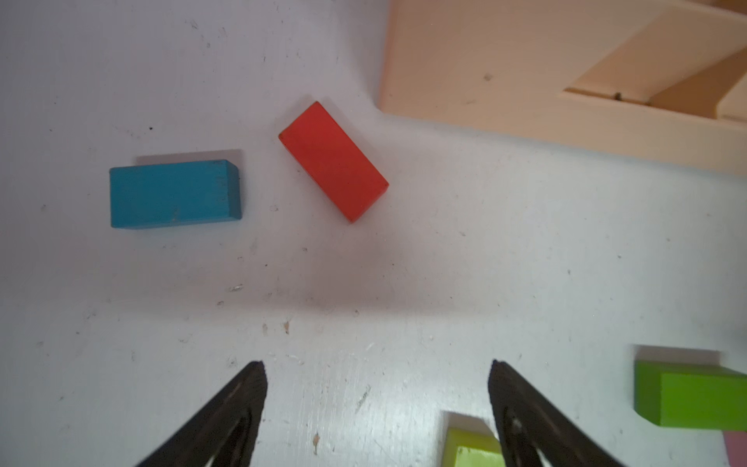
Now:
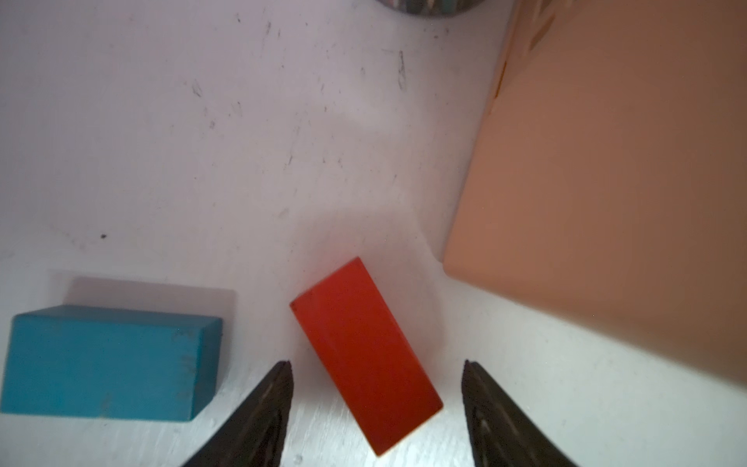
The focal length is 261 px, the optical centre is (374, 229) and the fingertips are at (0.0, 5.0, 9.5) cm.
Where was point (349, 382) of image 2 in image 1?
[322, 175]
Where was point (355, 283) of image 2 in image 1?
[318, 117]
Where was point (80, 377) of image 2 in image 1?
[156, 198]
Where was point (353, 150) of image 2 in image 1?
[306, 45]
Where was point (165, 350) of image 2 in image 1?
[206, 174]
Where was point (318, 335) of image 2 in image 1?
[298, 149]
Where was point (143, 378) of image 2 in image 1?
[195, 193]
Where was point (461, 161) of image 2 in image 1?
[382, 40]
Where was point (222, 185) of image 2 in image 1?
[222, 82]
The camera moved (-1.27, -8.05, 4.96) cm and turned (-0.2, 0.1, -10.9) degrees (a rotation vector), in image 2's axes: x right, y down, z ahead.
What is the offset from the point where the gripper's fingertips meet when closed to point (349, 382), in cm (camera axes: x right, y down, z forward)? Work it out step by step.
Same point in image 1: (322, 175)
Lens distortion: small
Corrected for the turn = (322, 175) rotated by (0.2, -0.1, 10.9) degrees = (333, 165)
Parallax in y = 165 - 382 = -217 px
Pixels from centre = 165 - 229 = -64 px
Depth = (focal length * move down - pixels from centre * move ahead) / parallax = (261 * (-8.05) - (-64) * 4.96) / (-217) = (-2101.05 - (-317.44)) / (-217) = -1783.61 / (-217) = 8.2 cm
Right of the camera: about -0.8 cm
Down from the camera: about 4.5 cm
From the fingertips = (right, down, depth) - fingertips = (-0.8, 4.5, 8.2) - (0.0, 5.0, 9.5) = (-0.8, -0.5, -1.3) cm
Would closing now pinch that exact spot? maybe
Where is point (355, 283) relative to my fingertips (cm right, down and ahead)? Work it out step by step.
Same point in image 1: (318, 117)
Lens distortion: small, but non-square pixels can throw off triangulation
Depth by eye: about 9.3 cm
Right of the camera = (x - centre x) * depth / focal length = (355 - 374) * 9.3 / 261 = -0.7 cm
Down from the camera = (y - centre y) * depth / focal length = (283 - 229) * 9.3 / 261 = 1.9 cm
From the fingertips = (right, down, depth) - fingertips = (-0.7, 1.9, 9.3) - (0.0, 5.0, 9.5) = (-0.7, -3.1, -0.2) cm
Would closing now pinch that exact spot? no
